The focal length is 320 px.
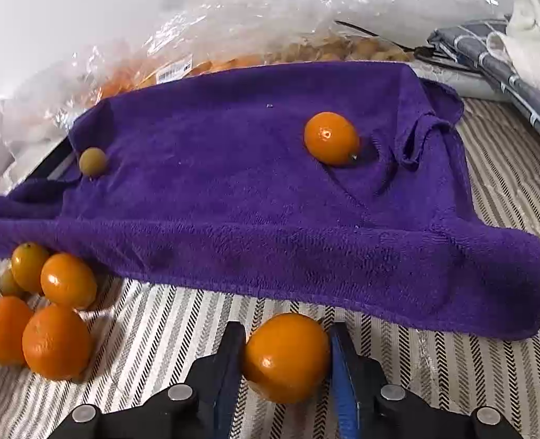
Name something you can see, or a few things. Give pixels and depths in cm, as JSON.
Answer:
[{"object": "small orange fruit", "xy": [331, 138], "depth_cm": 18.1}, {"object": "smaller orange", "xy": [286, 357], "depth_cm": 9.3}]

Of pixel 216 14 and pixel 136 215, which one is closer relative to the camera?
pixel 136 215

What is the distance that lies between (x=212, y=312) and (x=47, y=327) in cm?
8.3

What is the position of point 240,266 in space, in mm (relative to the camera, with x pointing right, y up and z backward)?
(-13, -20, -136)

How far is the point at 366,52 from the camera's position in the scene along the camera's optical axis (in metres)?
0.31

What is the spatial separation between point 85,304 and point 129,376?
52mm

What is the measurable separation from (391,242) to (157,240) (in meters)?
0.10

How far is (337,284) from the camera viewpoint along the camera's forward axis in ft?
0.41

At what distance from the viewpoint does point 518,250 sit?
0.316 ft

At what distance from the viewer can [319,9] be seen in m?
0.30

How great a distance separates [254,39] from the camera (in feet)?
1.09

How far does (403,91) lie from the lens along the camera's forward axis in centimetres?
20.8

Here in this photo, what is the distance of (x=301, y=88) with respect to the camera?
268 mm

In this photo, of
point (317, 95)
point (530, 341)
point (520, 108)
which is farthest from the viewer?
point (317, 95)

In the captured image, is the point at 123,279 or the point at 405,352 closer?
the point at 405,352

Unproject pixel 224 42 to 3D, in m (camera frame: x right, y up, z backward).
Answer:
(-0.056, 0.214, -0.344)

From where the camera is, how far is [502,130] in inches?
8.30

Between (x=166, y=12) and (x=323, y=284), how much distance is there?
0.44 meters
